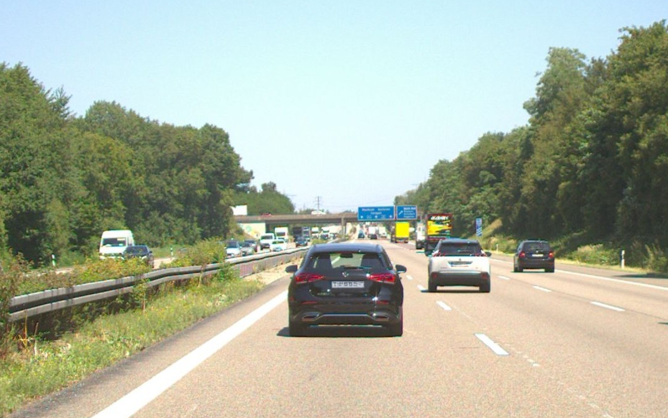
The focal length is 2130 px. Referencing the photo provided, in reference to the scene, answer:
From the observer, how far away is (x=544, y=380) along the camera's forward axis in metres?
22.6

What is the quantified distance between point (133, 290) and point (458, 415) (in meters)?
21.2

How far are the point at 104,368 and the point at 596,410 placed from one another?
7149 millimetres

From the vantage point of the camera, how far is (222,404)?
63.5 feet

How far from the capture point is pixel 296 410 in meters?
18.6

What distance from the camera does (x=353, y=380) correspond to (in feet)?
73.6

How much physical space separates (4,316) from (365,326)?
7653 millimetres

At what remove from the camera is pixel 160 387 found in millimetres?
21053

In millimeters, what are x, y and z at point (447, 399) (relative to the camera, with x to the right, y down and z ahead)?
(1061, 1774, 19933)

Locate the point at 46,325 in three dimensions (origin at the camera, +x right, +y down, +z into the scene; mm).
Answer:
(-3954, 1585, 29394)

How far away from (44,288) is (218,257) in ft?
107

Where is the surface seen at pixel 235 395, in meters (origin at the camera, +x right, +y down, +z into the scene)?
(-0.93, 1.76, 20.27)

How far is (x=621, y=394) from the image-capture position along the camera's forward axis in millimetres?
20554

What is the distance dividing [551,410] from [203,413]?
3072mm

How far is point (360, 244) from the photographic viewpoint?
31.4 m

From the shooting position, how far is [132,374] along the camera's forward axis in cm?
2321

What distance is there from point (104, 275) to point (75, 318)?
406 cm

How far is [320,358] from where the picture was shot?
26363 mm
